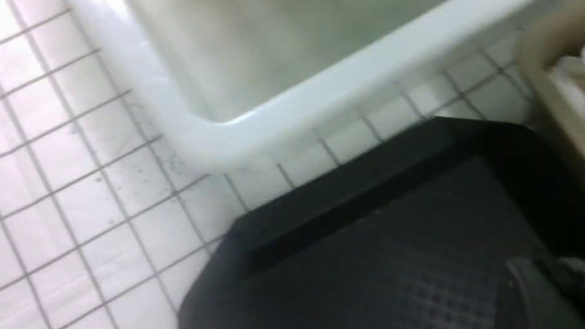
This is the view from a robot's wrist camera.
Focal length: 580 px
(1) the depth at the spot at (283, 33)? Measure in centimetres. Leave out the unit.
Solution: 48.8
(2) the depth at the spot at (248, 229)? Measure in centimetres. Leave out the unit.
Solution: 40.7
(3) the depth at the spot at (503, 127)? Measure in centimetres. Leave out the unit.
Solution: 43.8
(4) the depth at the spot at (420, 84)? Measure in centimetres. Leave out the unit.
Solution: 46.2
(5) the depth at the spot at (379, 296)? Measure in centimetres. Leave out the unit.
Solution: 41.4
(6) the depth at the spot at (549, 149)? Measure in centimetres. Leave out the unit.
Solution: 43.0
(7) What distance separates the spot at (549, 149) from the spot at (379, 296)? Measure in centimetres. Leave out the unit.
Solution: 17.0
